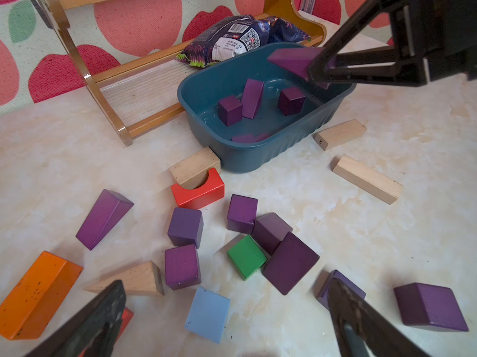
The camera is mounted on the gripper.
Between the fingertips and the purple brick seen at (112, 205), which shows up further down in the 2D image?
the fingertips

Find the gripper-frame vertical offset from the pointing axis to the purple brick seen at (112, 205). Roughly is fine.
down 4 cm

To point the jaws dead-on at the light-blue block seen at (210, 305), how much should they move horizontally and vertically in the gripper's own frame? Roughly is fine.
left 1 cm, then down 8 cm

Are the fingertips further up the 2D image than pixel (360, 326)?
yes

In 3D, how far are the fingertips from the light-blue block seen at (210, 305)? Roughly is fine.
roughly 9 cm

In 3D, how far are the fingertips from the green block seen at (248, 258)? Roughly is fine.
roughly 11 cm

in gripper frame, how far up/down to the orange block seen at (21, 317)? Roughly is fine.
down 8 cm

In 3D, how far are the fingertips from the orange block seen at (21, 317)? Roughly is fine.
roughly 19 cm

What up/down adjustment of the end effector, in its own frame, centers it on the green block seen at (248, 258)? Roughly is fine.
down 7 cm

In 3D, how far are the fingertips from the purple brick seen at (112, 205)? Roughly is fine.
roughly 18 cm

